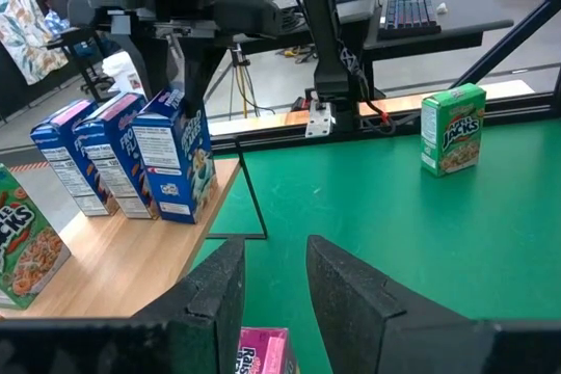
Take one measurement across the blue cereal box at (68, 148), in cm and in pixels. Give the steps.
Actual span ≈ 12.2 cm
Edge pixels: (60, 109), (82, 211)
Span in the image = √((82 − 60)² + (211 − 109)²) = 104 px
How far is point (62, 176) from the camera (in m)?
0.38
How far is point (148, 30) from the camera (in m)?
0.30
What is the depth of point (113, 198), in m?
0.41
